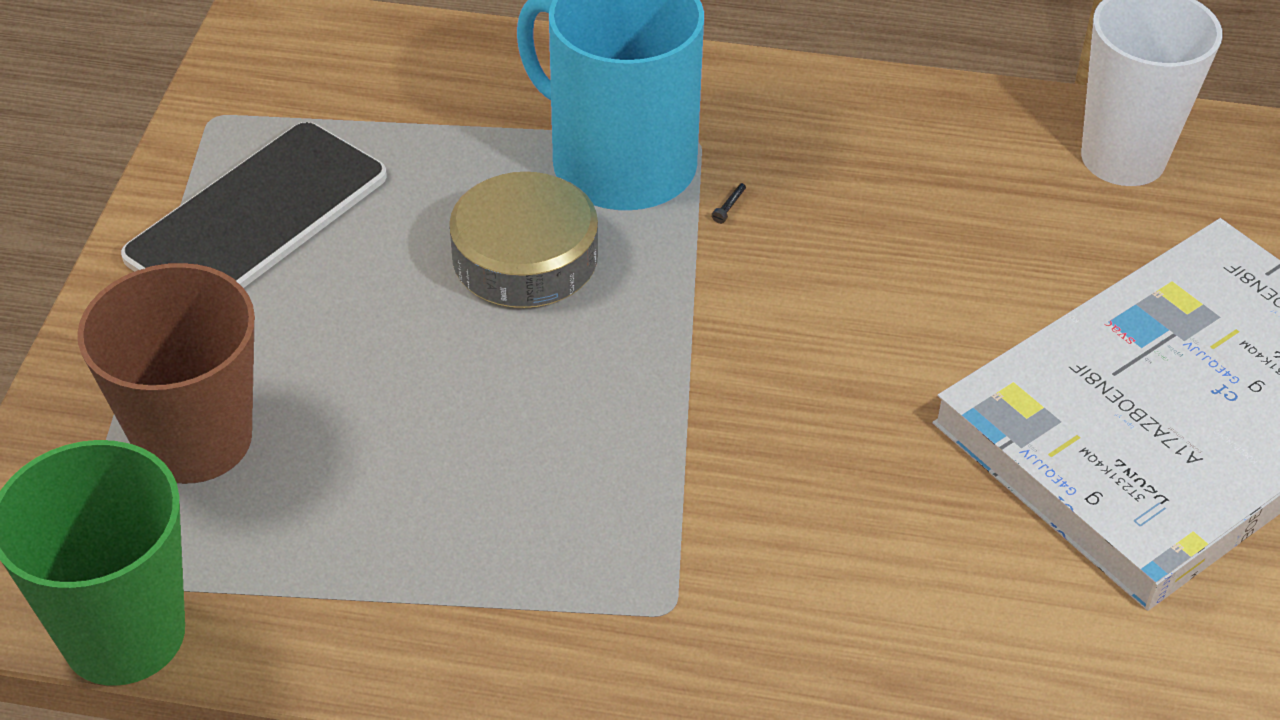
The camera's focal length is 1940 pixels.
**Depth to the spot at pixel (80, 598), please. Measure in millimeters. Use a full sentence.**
In this image, the depth of the spot at pixel (80, 598) is roughly 864 mm.

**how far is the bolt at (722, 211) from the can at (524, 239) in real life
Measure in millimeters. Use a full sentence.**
The real-world distance between the can at (524, 239) and the bolt at (722, 211) is approximately 129 mm.

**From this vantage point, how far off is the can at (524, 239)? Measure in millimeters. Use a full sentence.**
The estimated depth of the can at (524, 239) from the camera is 1098 mm.

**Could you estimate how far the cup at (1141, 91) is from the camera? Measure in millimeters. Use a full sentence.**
The range from the camera to the cup at (1141, 91) is 1124 mm.

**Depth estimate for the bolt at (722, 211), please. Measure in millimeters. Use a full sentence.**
The range from the camera to the bolt at (722, 211) is 1154 mm.

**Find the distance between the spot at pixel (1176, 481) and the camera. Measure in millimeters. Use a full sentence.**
The estimated depth of the spot at pixel (1176, 481) from the camera is 1001 mm.

